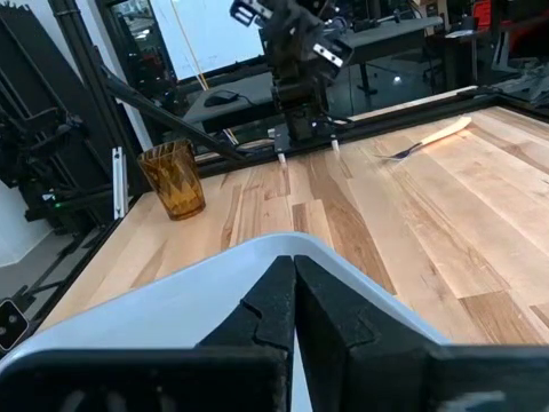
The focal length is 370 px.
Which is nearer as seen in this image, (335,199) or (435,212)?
(435,212)

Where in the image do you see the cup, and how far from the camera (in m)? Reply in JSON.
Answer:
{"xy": [172, 179], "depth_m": 0.589}

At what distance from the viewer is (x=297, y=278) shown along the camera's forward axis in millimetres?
88

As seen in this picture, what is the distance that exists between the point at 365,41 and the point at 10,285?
279.8 centimetres

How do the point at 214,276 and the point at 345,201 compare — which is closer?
the point at 214,276

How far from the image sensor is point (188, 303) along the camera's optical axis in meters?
0.402

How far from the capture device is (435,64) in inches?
102.81

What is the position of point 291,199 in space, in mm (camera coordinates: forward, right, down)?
(578, 25, -10)

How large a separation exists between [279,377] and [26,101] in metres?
3.036

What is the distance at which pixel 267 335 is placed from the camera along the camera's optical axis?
0.061 metres

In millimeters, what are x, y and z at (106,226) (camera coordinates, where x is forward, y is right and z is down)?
(688, -318, 38)

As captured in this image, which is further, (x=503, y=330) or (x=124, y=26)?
(x=124, y=26)

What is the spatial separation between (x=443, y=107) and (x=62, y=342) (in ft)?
2.488

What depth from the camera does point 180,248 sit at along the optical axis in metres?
0.522

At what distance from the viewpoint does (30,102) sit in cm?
247.1

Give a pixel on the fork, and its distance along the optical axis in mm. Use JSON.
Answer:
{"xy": [427, 140], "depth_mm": 653}

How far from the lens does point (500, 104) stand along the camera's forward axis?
28.29 inches

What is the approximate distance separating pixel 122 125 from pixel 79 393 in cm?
77.5

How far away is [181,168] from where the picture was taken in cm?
59.0
